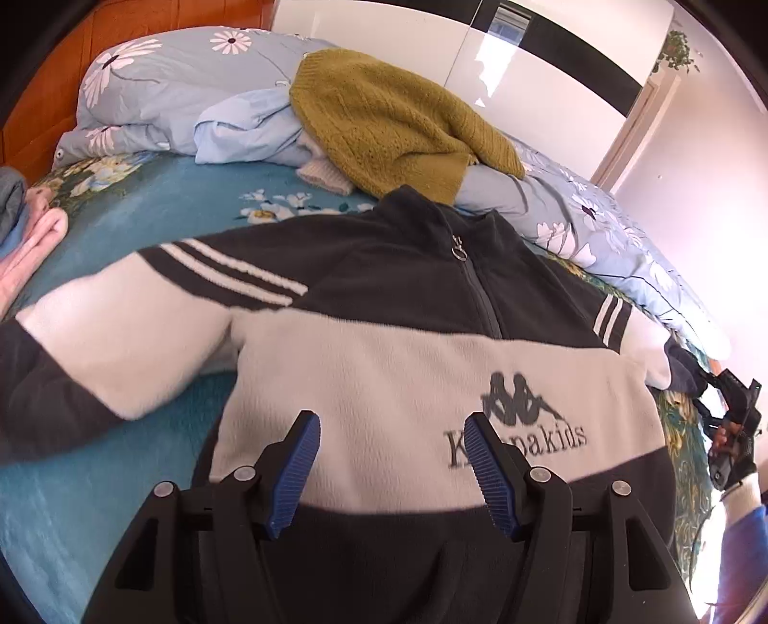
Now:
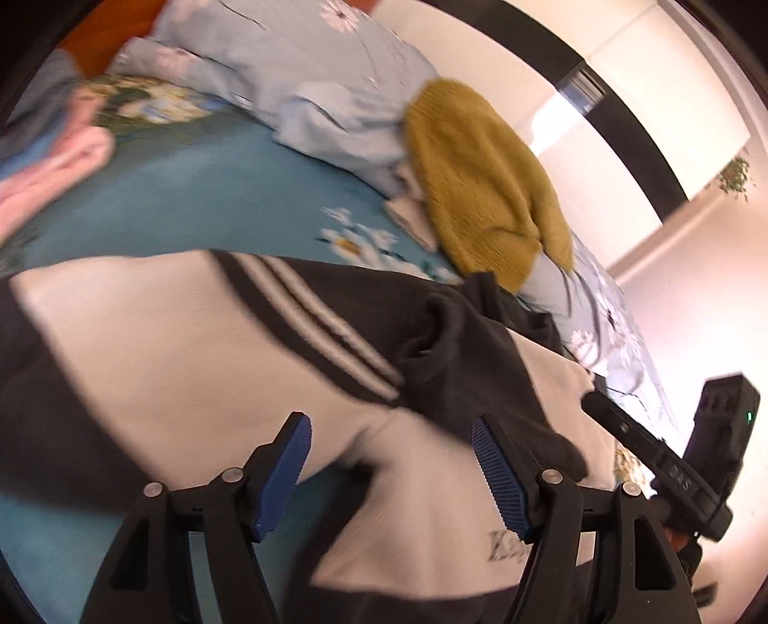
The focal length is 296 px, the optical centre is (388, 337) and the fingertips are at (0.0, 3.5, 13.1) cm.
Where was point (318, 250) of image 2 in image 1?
[233, 225]
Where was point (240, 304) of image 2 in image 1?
[163, 278]
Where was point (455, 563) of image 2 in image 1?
[389, 470]
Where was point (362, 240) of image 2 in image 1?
[277, 206]
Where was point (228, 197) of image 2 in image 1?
[159, 217]
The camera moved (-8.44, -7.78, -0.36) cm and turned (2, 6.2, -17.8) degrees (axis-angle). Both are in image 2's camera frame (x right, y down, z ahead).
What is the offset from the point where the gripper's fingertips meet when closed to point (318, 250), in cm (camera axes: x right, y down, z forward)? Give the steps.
In image 1: (233, 225)
Lens distortion: too large to triangulate
Estimated depth: about 26.2 cm
Right of the camera: about -6.5 cm
Down from the camera: about -8.0 cm
From the fingertips = (right, down, depth) - fingertips = (-6.5, -8.0, 26.2) - (0.0, 3.5, 13.1) = (-6.5, -11.5, 13.1) cm
Between the fingers? no
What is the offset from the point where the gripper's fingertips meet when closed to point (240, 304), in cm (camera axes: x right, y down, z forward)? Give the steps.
In image 1: (163, 278)
Lens distortion: too large to triangulate
Estimated depth: about 17.3 cm
Right of the camera: about -9.5 cm
Down from the camera: about -2.1 cm
From the fingertips = (right, down, depth) - fingertips = (-9.5, -2.1, 17.3) - (0.0, 3.5, 13.1) = (-9.5, -5.6, 4.2) cm
Between the fingers? no
